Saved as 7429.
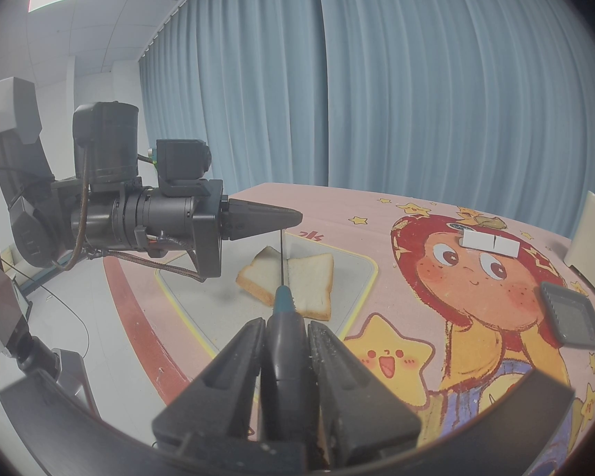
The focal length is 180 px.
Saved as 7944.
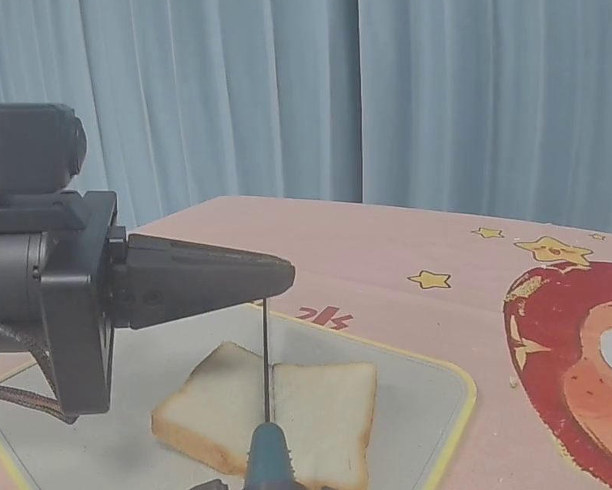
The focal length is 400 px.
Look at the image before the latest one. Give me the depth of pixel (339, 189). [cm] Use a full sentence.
Pixel (339, 189) sits 54 cm from the camera.

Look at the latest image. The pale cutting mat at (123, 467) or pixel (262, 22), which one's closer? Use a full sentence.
Comparing pixel (262, 22) and the pale cutting mat at (123, 467), the smaller distance from the camera belongs to the pale cutting mat at (123, 467).

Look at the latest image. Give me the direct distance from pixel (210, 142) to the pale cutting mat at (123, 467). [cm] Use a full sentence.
Going straight from pixel (210, 142) to the pale cutting mat at (123, 467) covers 132 cm.

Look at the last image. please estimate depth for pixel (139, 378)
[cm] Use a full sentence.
Pixel (139, 378) appears at a camera distance of 22 cm.

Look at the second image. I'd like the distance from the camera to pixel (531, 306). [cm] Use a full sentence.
The camera is separated from pixel (531, 306) by 28 cm.

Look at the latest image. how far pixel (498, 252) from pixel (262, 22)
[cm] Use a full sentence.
As the crow flies, pixel (498, 252) to pixel (262, 22) is 101 cm.

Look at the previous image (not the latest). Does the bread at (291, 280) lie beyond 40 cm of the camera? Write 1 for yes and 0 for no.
0

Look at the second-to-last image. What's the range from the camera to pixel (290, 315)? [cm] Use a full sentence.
The camera is separated from pixel (290, 315) by 9 cm.

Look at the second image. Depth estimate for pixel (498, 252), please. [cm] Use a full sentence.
The z-distance from the camera to pixel (498, 252) is 39 cm.

